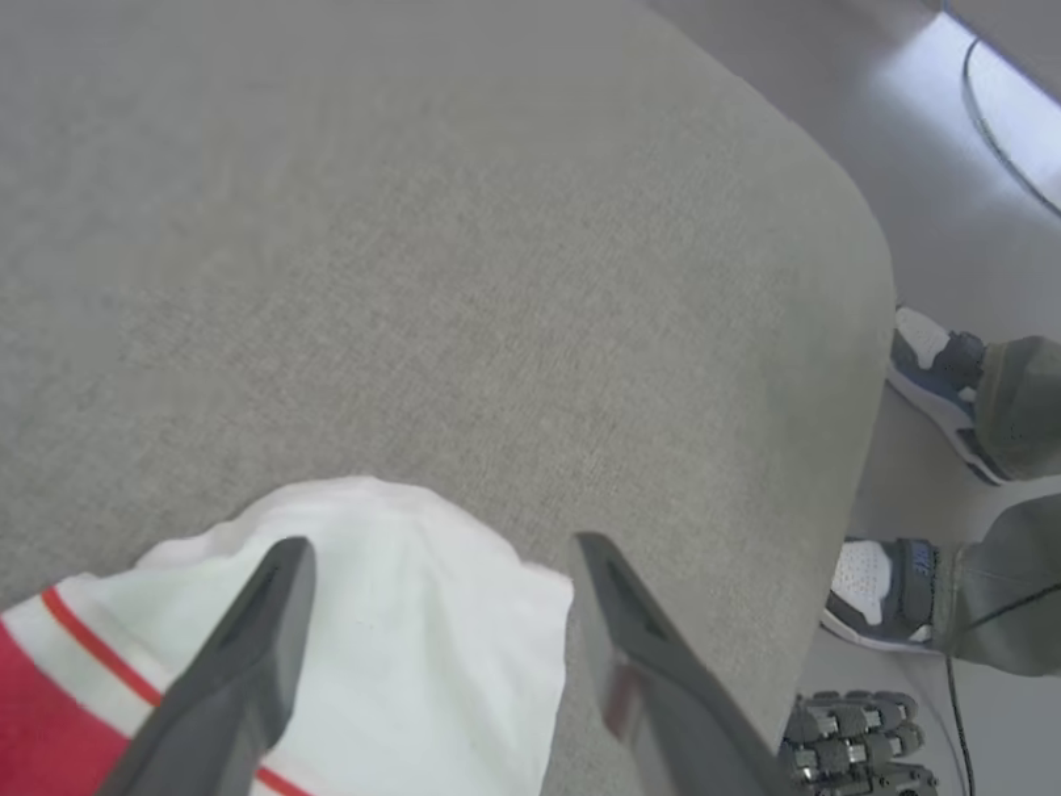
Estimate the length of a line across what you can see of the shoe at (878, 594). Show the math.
Physical span: about 11.7 cm
Endpoints: (877, 649), (880, 543)
Span in pixels = sqrt((880 - 877)^2 + (649 - 543)^2) = 106 px
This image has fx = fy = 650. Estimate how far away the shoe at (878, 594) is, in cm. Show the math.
Distance from the camera = focal length * physical span / span in pixels = 650 * 11.7 / 106 = 71.7 cm
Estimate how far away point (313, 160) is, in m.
0.235
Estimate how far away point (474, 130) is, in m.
0.267
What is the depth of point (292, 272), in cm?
21.7
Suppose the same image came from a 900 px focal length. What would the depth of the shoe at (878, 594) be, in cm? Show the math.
Distance from the camera = focal length * physical span / span in pixels = 900 * 11.7 / 106 = 99.3 cm
